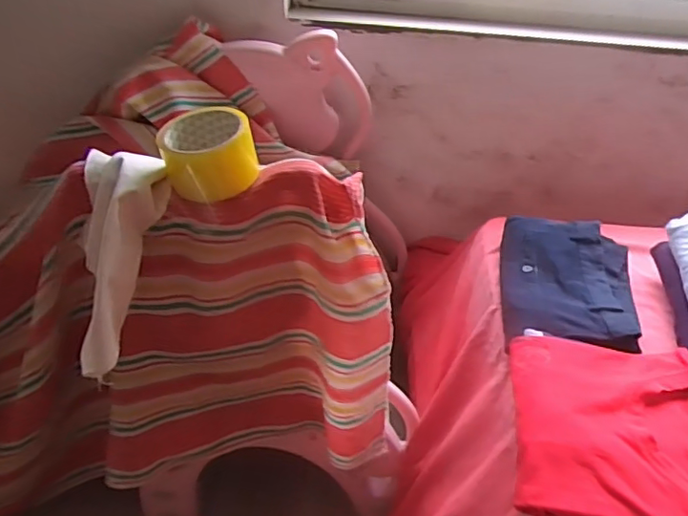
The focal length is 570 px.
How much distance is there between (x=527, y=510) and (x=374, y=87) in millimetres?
714

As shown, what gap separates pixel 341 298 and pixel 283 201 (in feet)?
0.410

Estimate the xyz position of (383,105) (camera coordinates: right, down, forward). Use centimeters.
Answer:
(7.2, -27.8, 103.3)

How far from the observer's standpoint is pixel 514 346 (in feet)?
2.325

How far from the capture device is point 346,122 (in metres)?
1.015

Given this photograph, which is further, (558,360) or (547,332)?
(547,332)

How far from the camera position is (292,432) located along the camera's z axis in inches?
35.35

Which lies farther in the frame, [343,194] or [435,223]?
[435,223]

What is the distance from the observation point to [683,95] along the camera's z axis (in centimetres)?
103.8

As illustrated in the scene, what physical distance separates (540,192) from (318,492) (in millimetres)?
739

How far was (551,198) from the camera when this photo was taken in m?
1.180

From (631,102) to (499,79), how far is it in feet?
0.855

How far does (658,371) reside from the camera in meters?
0.668

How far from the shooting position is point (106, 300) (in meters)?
0.564

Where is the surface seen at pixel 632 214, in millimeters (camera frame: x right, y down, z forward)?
(608, -92, 1189)

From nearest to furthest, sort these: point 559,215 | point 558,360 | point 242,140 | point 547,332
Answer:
point 242,140, point 558,360, point 547,332, point 559,215

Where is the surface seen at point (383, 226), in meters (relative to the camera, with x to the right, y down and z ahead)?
(0.080, -0.064, 1.164)

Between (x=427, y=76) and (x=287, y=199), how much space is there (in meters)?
0.535

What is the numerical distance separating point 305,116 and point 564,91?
48.6 centimetres

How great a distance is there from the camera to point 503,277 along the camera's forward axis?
0.862 m

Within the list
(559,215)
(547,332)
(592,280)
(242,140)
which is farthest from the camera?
(559,215)

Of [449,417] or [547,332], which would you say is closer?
[547,332]

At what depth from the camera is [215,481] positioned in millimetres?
1103
